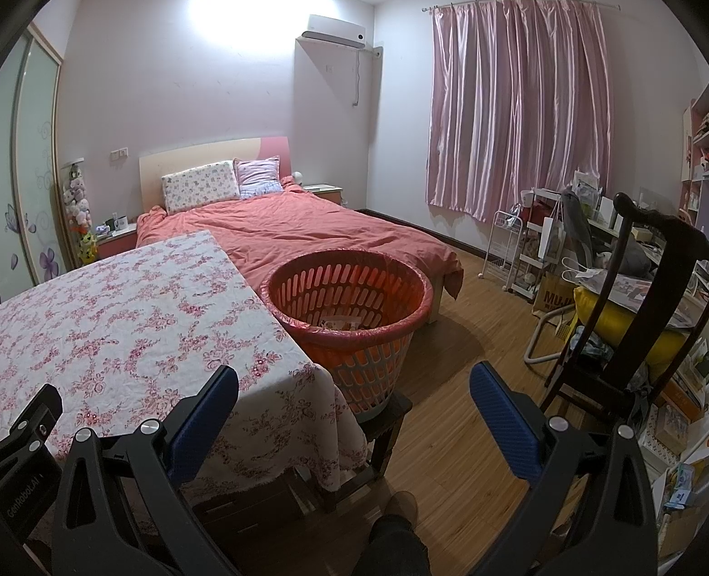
The z-distance from the camera to the point at (x=507, y=338) is 1.4m.
The estimated depth of the point at (x=427, y=71) from the camera is 2.2m.
Measured point to point, the point at (x=544, y=196) and the point at (x=478, y=150) are 0.9m apart.
The estimated distance from the point at (x=228, y=129) to the point at (x=225, y=246) is 1.6m.
The range offset of the point at (x=440, y=137) beyond the point at (x=225, y=246) is 1.1m.
